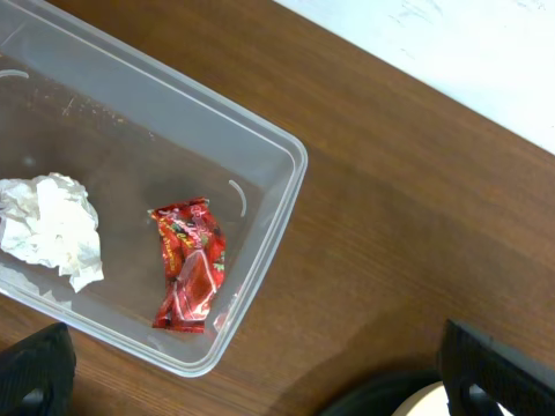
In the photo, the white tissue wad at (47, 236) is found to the left of the gripper.
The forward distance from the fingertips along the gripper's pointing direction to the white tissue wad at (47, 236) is one hundred eighty-seven millimetres.
